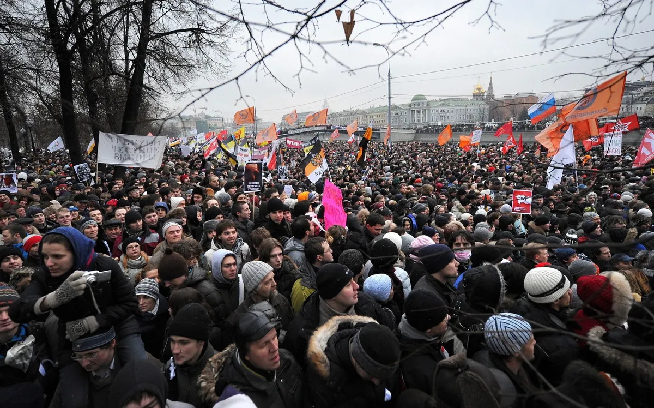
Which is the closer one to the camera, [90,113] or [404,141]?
[90,113]

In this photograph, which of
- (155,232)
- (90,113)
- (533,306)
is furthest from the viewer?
(90,113)

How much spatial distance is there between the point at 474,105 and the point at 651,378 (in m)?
86.1

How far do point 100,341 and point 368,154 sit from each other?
108ft

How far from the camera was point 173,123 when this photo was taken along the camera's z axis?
239 centimetres

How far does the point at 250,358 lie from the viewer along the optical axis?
6.63ft

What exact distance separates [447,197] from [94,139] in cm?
1499

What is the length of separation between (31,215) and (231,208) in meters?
2.96

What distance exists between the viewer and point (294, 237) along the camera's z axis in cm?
459

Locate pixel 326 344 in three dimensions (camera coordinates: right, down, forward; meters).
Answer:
(0.00, 0.78, 2.09)

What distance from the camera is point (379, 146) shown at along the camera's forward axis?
4369 centimetres

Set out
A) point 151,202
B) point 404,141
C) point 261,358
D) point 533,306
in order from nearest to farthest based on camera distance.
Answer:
point 261,358
point 533,306
point 151,202
point 404,141

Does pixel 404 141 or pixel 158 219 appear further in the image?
pixel 404 141

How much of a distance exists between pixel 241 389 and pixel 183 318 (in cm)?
60

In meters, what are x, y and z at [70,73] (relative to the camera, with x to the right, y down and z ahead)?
(-6.42, -3.27, 9.38)

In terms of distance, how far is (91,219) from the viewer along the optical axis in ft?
18.8

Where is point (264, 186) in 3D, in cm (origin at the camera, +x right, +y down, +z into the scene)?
(-172, -47, 1030)

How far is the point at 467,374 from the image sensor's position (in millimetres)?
1625

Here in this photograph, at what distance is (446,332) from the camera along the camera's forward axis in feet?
7.93

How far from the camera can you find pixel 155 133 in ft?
5.16

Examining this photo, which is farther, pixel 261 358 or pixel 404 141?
pixel 404 141

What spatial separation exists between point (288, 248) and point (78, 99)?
34.7 feet

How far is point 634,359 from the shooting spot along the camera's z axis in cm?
150
